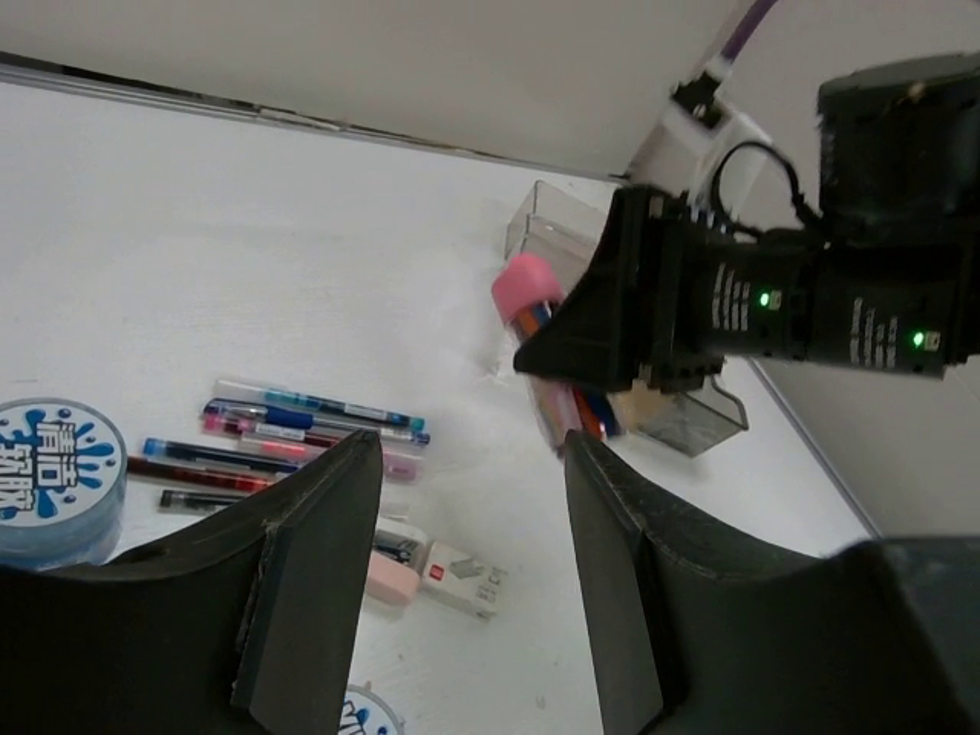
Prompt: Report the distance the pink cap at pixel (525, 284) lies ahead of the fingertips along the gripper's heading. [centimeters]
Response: About 18.7 cm

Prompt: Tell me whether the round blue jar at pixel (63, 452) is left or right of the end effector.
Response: Left

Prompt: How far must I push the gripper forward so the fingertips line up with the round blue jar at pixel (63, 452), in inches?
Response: About 2.1 in

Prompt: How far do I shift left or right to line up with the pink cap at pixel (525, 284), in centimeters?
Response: Right by 2.5 cm

